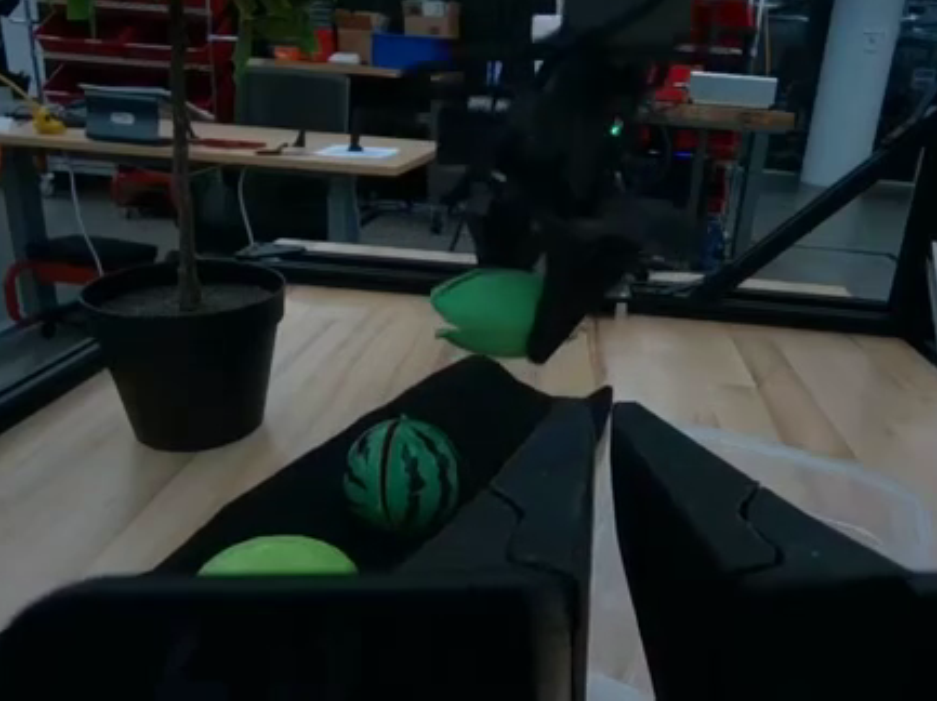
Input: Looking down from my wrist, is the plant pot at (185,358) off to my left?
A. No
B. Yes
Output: B
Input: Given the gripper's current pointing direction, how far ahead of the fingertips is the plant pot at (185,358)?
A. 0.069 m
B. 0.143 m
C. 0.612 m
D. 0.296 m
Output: D
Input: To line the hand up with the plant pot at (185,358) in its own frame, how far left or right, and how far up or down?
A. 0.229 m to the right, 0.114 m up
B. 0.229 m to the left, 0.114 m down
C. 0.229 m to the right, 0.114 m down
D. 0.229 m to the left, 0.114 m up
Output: B
